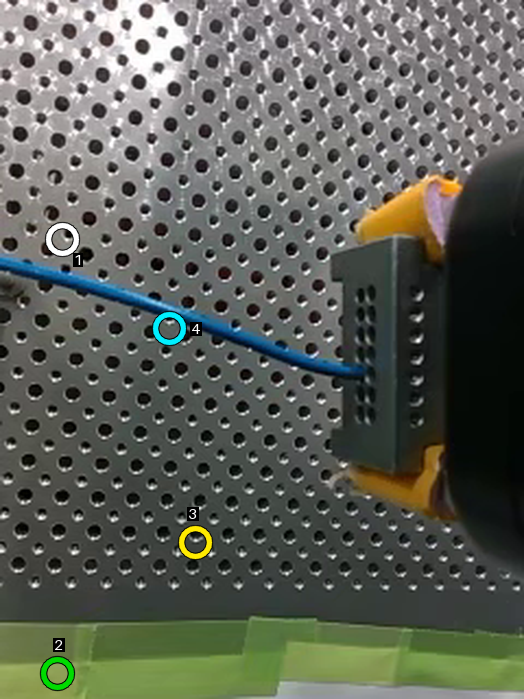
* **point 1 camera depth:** 38 cm
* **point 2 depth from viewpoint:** 39 cm
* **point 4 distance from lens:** 39 cm
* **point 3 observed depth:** 40 cm
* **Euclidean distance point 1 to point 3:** 20 cm
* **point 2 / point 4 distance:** 21 cm
